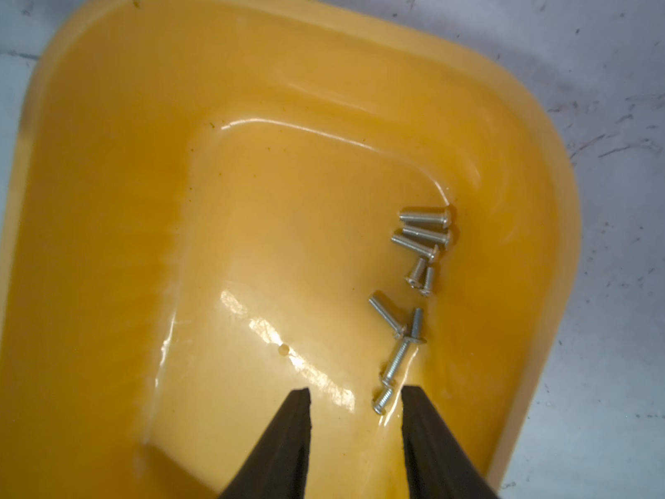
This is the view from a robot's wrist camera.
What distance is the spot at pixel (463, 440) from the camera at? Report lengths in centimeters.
~11.8 cm.

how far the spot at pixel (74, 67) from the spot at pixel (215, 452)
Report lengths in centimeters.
~17.7 cm.

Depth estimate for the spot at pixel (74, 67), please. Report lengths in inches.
~3.8 in.

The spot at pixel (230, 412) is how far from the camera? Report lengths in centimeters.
~16.2 cm.

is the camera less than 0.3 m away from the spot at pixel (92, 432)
Yes.

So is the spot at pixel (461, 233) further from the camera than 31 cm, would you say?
No.

